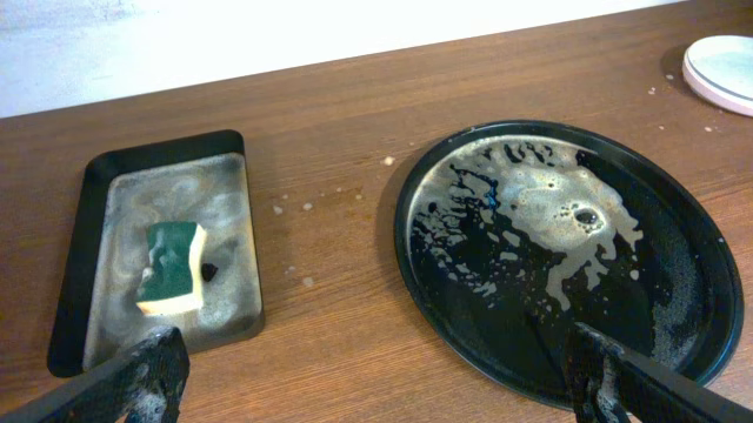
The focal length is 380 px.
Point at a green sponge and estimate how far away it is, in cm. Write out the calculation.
Location: (168, 294)
Edges: (169, 312), (172, 222)
Apparent size = √((172 − 169)² + (312 − 222)²) = 90 px
Physical size ≈ 9.5 cm
Depth = focal length × physical size / apparent size = 380 × 9.5 / 90 = 40.1 cm
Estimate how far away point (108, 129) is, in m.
0.546
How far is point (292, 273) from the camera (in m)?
0.417
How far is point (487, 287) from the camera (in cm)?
40.4
